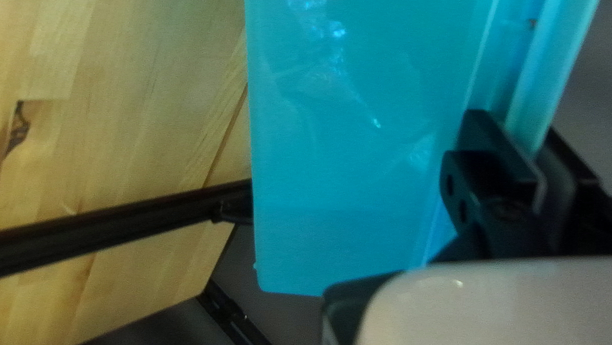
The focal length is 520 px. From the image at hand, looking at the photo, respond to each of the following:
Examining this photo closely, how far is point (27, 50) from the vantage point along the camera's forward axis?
0.847 ft

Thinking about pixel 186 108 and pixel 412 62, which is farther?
pixel 186 108

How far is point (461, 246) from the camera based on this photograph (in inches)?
4.65

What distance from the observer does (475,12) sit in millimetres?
137

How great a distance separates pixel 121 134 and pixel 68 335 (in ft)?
0.66

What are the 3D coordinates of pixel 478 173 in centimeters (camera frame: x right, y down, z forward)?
(4.7, 0.0, 14.4)

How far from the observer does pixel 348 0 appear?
139mm

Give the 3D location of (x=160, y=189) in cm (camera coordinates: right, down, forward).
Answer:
(-11.3, 1.3, 40.8)

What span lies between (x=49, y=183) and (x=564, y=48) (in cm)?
29.8

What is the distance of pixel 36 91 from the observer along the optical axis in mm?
277

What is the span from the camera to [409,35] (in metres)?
0.14

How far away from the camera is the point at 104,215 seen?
14.50 inches

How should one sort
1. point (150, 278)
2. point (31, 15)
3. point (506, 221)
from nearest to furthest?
1. point (506, 221)
2. point (31, 15)
3. point (150, 278)

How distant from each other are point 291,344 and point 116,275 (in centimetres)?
33.8

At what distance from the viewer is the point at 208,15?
0.33m

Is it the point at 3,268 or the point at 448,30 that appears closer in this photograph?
the point at 448,30

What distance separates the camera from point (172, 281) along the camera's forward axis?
1.676 ft

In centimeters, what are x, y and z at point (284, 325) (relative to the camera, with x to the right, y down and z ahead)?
(-2.9, 20.3, 71.0)

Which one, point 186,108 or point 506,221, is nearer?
point 506,221

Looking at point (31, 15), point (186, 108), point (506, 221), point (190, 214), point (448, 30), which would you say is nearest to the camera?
point (506, 221)

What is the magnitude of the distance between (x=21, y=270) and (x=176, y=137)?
0.432 feet

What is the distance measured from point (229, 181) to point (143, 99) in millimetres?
152

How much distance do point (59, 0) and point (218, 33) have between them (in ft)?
0.38
